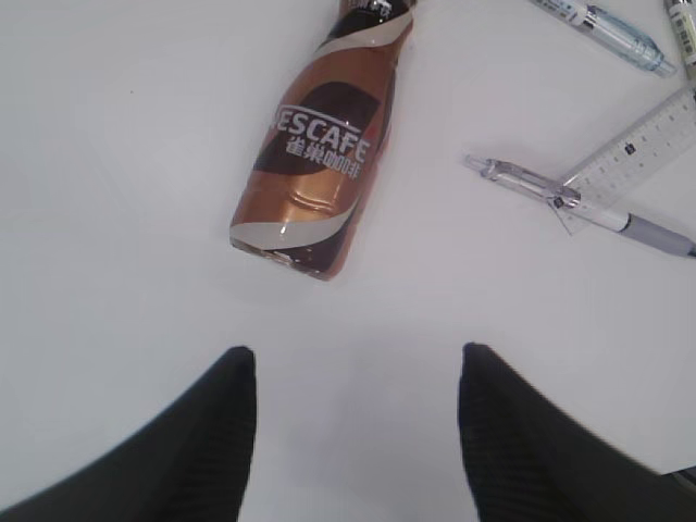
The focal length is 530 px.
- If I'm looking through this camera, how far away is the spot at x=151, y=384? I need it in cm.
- 28.6 cm
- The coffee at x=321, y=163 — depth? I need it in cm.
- 23.6 cm
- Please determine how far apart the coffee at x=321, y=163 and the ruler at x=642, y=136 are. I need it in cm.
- 18.5 cm
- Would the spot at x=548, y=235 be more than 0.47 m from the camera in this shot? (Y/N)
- N
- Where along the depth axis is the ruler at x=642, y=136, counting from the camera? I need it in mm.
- 297 mm
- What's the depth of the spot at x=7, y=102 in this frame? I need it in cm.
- 28.2 cm
